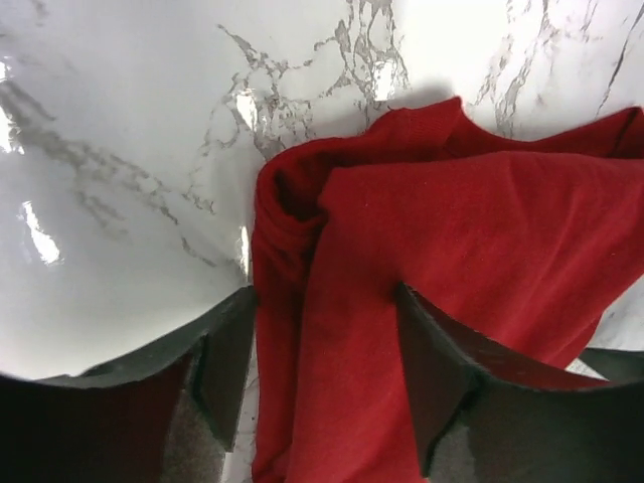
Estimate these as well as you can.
Q1. How far are you from the red cloth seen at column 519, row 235? Measure from the fingertips. (in m) Use a full sentence.
A1. The gap between the jaw tips and the red cloth is about 0.080 meters.

